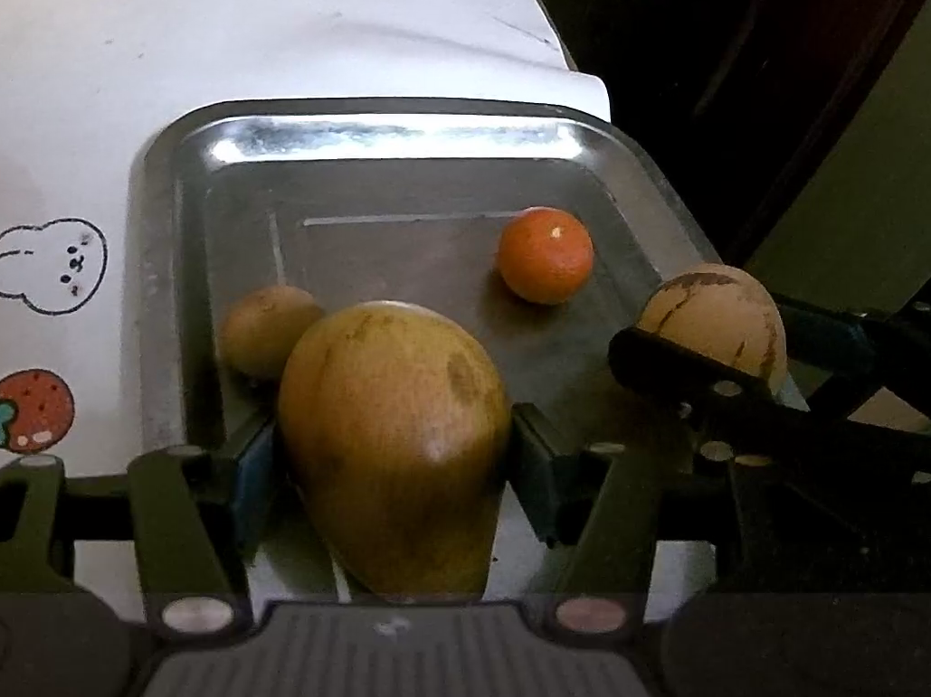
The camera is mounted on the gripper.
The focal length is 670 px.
<question>Which side of the frame should the arm head for if it wants to avoid the small brown fruit at column 265, row 327: left or right?</question>
<answer>Right</answer>
<question>Of two statements, 'the small brown fruit at column 265, row 327 is left of the centre' and 'the small brown fruit at column 265, row 327 is right of the centre', which is true, the first or the second?</question>
<answer>The first</answer>
